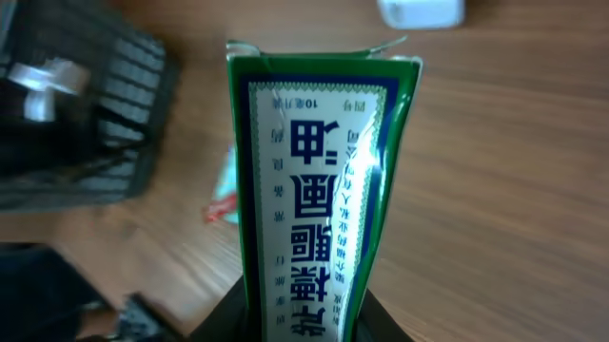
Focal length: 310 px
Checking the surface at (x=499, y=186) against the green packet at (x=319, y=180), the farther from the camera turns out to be the surface at (x=499, y=186).
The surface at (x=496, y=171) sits thirteen inches from the camera.
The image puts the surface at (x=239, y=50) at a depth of twenty-two inches.
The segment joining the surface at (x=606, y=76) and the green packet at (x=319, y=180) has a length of fifteen inches.
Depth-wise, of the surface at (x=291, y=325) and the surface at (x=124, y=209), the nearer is the surface at (x=291, y=325).
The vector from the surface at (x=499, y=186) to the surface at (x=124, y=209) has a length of twenty-eight inches.
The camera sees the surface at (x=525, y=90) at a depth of thirteen inches.
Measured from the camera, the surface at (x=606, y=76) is twelve inches away.
